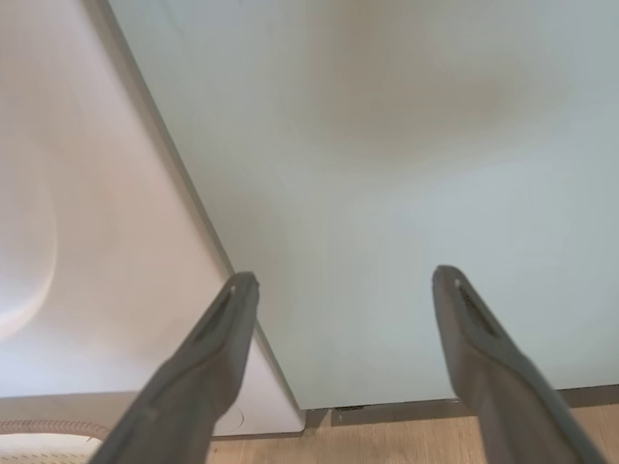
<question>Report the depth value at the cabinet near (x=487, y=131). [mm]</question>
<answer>236mm.</answer>
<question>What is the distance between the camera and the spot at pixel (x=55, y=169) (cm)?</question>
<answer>28.1cm.</answer>
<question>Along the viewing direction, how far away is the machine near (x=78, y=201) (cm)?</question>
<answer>29.6cm.</answer>
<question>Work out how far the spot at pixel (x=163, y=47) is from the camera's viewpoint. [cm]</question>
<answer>22.5cm.</answer>
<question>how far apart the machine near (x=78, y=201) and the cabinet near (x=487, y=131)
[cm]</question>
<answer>26.3cm.</answer>
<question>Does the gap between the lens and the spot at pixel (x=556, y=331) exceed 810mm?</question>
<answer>Nope.</answer>
